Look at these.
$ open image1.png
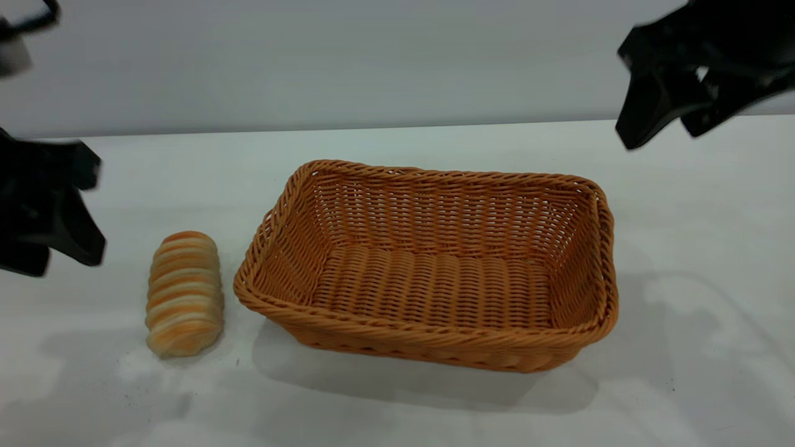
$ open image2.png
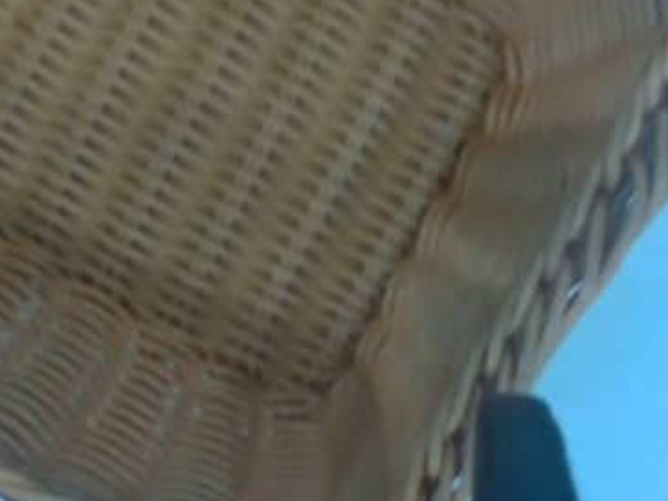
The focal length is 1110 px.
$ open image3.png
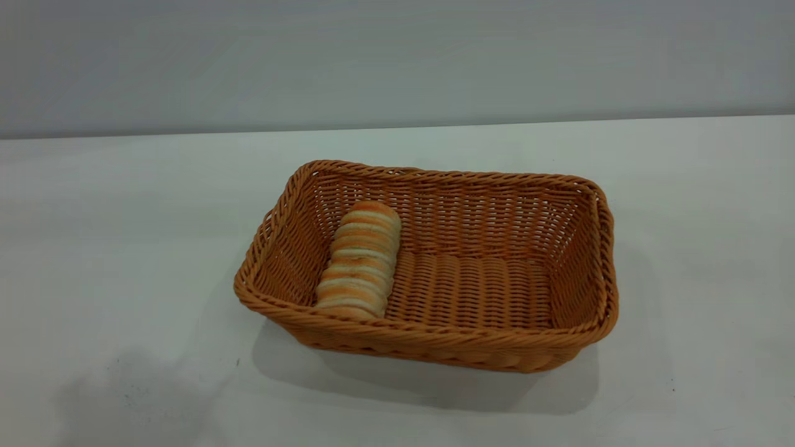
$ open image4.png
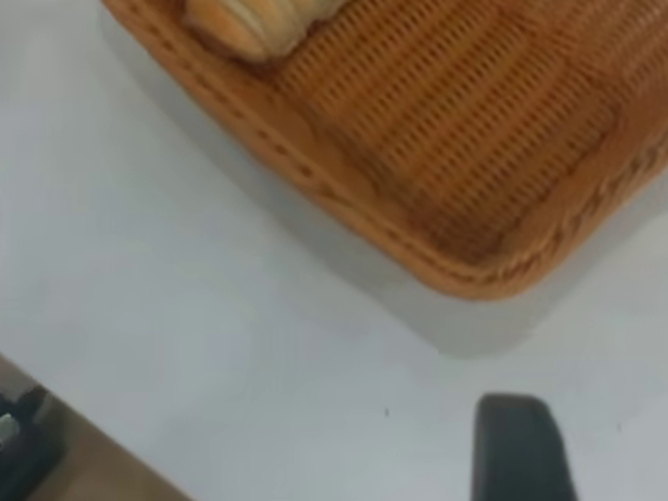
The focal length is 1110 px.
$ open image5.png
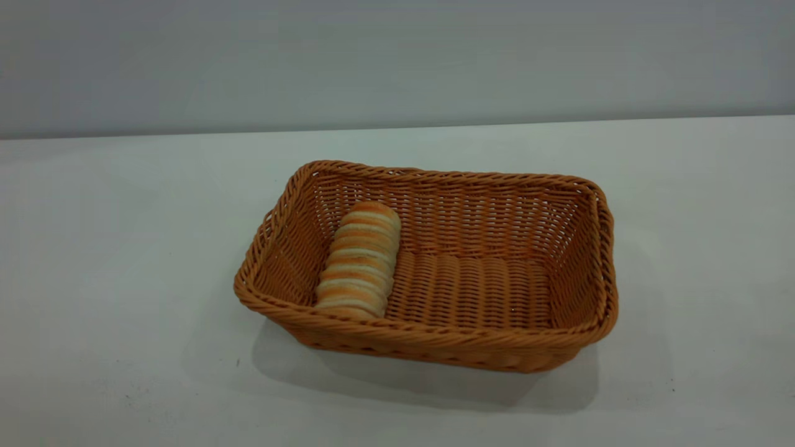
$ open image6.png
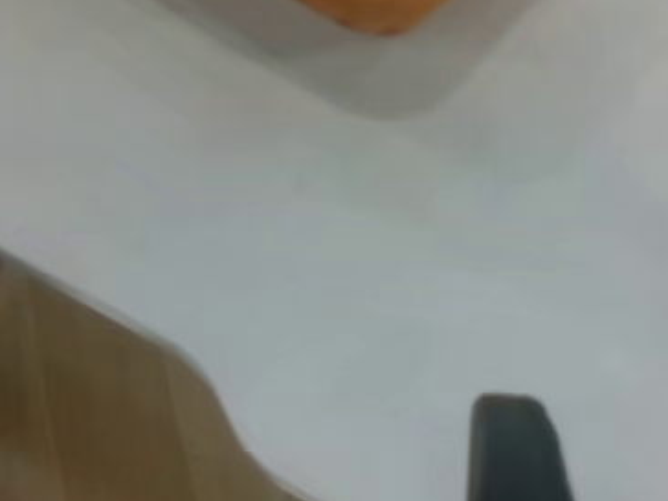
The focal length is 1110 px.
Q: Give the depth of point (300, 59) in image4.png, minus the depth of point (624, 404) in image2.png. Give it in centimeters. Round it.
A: 25cm.
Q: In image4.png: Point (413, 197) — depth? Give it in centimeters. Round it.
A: 55cm.
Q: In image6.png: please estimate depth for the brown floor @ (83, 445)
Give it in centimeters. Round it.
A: 130cm.
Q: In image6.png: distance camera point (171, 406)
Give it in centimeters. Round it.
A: 131cm.
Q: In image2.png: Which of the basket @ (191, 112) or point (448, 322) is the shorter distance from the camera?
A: Point (448, 322).
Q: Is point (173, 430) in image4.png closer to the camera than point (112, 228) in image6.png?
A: No.
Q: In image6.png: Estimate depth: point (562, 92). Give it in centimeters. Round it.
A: 48cm.
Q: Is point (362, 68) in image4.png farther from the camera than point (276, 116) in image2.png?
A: Yes.
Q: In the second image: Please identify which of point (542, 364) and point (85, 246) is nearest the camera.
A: Point (542, 364).
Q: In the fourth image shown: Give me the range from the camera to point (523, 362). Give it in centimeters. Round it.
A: 53cm.
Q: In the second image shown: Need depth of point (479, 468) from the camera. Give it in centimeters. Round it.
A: 11cm.
